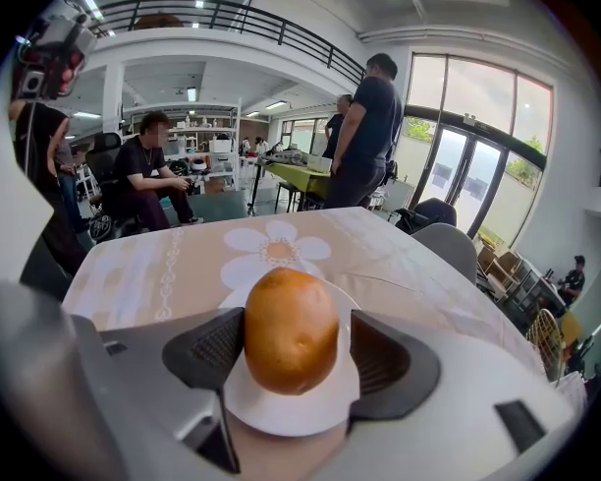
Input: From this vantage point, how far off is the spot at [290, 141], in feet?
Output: 17.0 feet.
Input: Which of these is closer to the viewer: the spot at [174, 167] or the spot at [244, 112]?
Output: The spot at [174, 167].
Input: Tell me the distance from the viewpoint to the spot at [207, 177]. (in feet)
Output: 7.4 feet.
